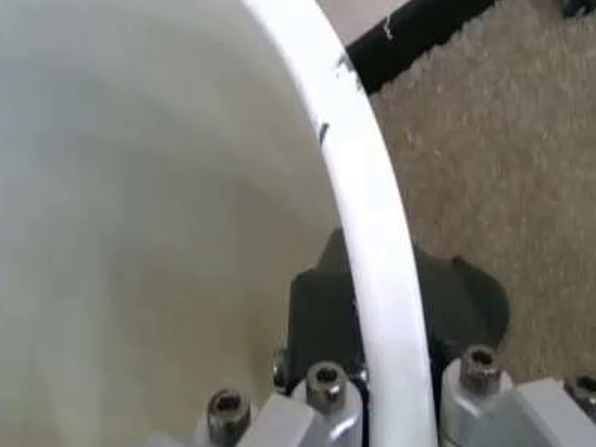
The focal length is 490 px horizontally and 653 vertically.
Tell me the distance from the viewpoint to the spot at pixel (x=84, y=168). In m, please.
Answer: 0.194
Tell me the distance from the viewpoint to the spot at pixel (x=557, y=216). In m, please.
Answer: 0.369
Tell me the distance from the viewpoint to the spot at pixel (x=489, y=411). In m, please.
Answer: 0.083
